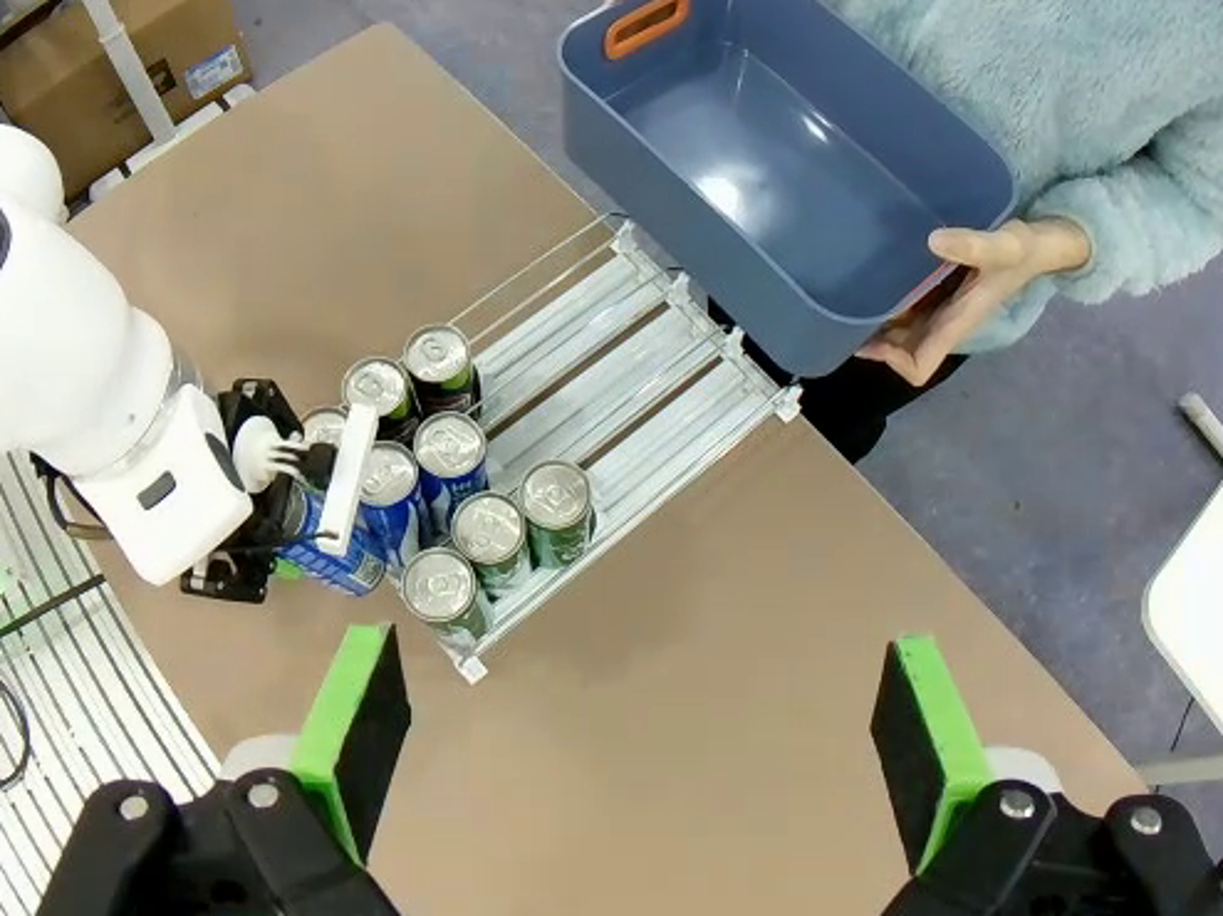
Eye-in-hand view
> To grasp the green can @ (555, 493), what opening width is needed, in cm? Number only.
4.8
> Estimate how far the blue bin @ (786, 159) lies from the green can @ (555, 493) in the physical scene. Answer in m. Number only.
0.314
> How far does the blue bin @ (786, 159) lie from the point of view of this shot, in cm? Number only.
67.6
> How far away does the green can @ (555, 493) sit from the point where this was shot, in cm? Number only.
62.1
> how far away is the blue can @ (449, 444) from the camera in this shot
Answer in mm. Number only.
631
